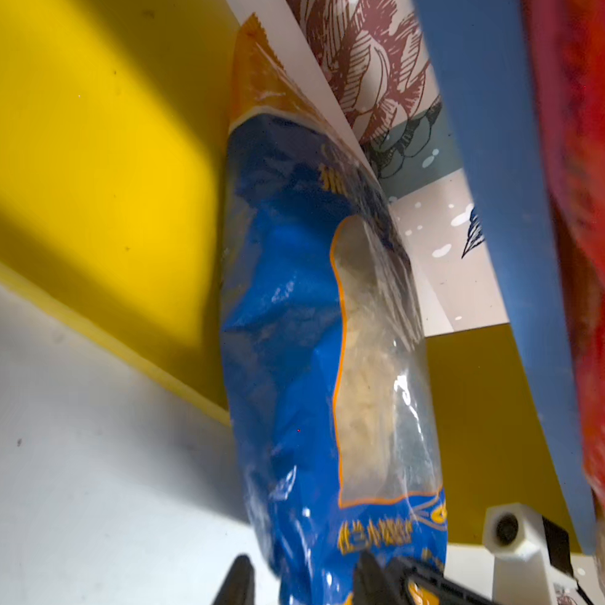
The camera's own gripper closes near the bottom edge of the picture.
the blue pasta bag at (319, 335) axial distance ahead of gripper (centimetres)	7
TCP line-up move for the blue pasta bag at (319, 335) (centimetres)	right: 1 / up: 2
